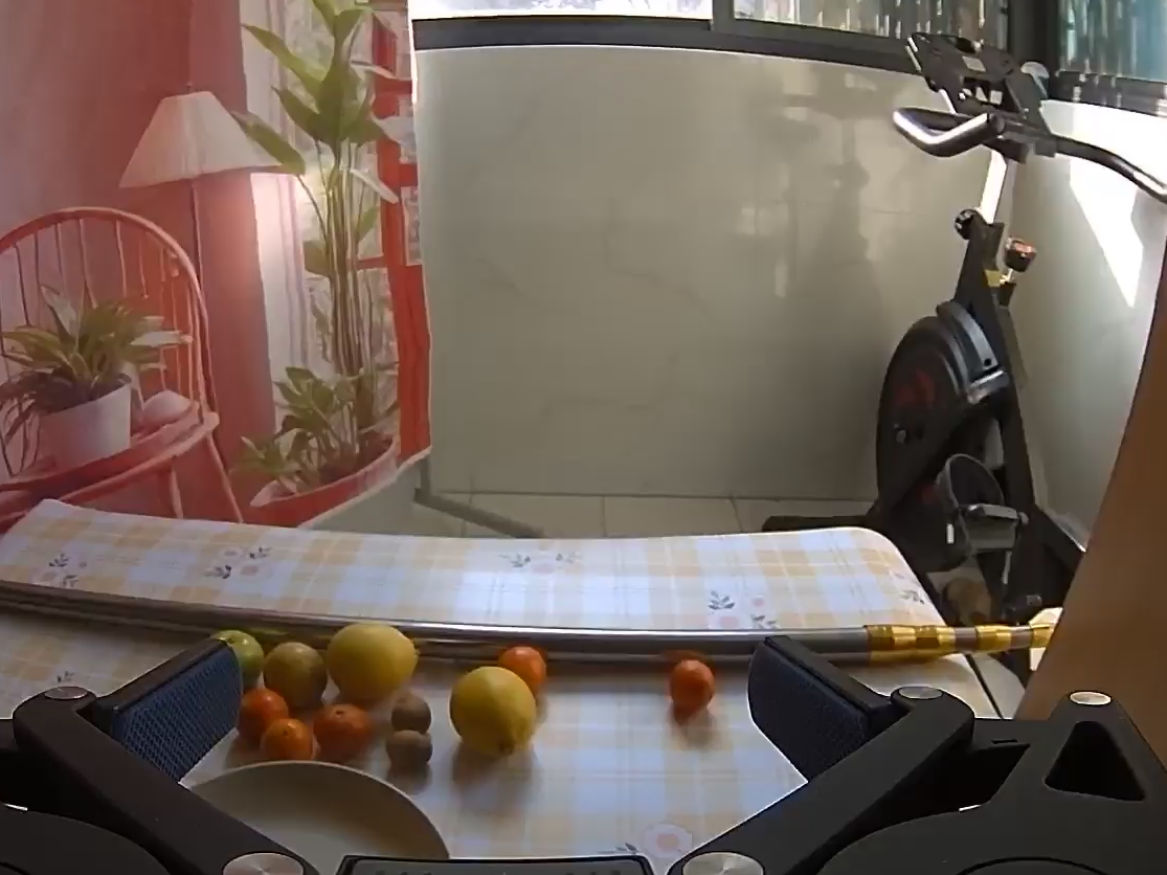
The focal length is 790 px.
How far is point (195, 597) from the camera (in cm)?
65.6
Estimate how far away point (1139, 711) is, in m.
0.36
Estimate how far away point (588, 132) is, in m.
1.43
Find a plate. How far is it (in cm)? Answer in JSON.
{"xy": [330, 812], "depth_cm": 44.1}
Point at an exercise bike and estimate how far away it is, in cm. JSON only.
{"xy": [958, 501], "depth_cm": 85.2}
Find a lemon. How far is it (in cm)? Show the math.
Location: (371, 656)
Opposite edges: (334, 682), (405, 636)
Size in the image = √((405 − 334)² + (682 − 636)²) = 85 px
Real size ≈ 6.1 cm
Depth = focal length × real size / size in the image = 790 × 6.1 / 85 = 56.7 cm
